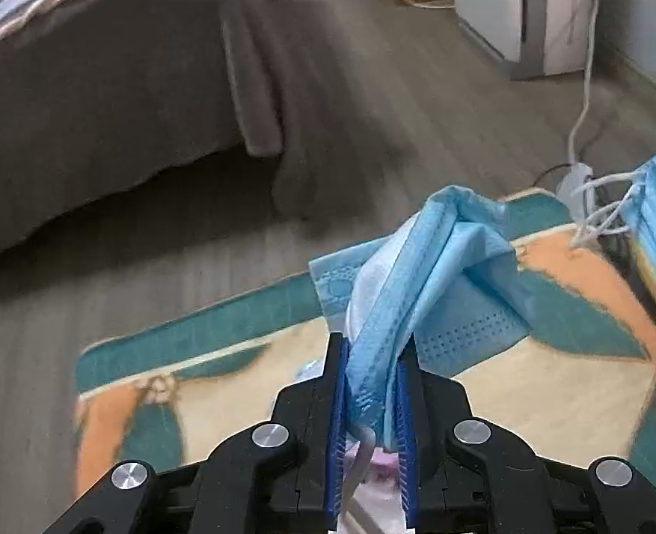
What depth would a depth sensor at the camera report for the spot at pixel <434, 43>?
119.1 cm
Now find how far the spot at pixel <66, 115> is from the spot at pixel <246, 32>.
35.0 cm
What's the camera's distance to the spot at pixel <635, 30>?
79.2 cm
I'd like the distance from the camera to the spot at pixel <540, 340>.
34.1 cm
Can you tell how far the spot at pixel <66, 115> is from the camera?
67.3 cm
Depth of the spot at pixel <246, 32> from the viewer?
60.8 cm
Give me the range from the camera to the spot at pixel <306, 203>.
83.5 cm
